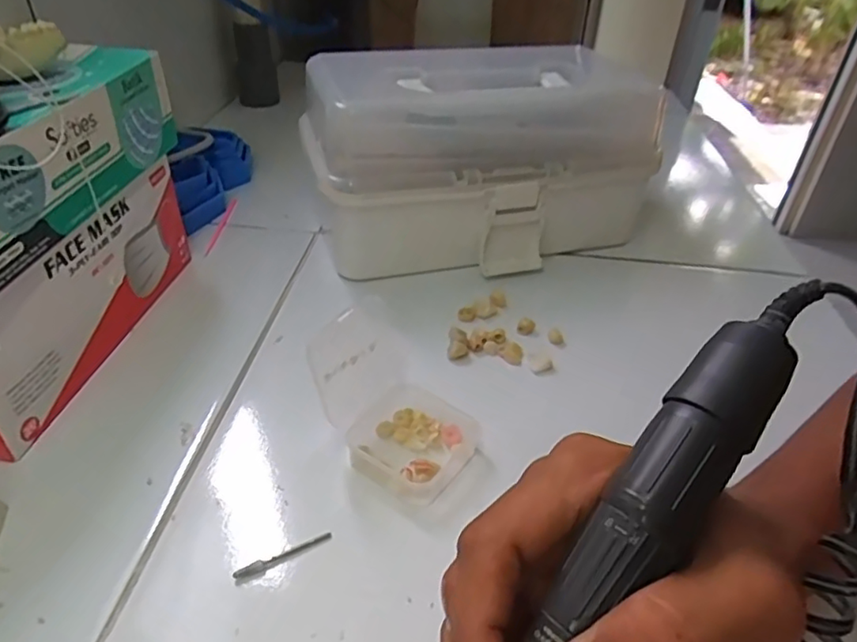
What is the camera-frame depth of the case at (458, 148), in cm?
46.5
